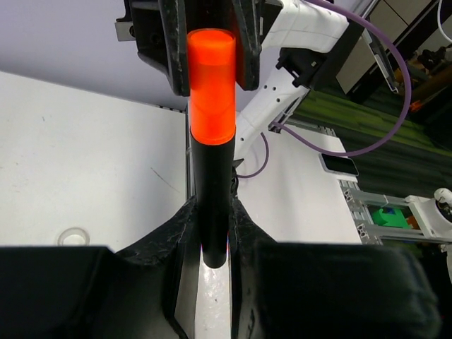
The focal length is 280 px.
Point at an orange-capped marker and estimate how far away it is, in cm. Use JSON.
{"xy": [210, 46], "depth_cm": 7.8}
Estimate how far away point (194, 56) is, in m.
0.08
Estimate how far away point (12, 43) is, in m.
0.65
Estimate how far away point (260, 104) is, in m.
0.50
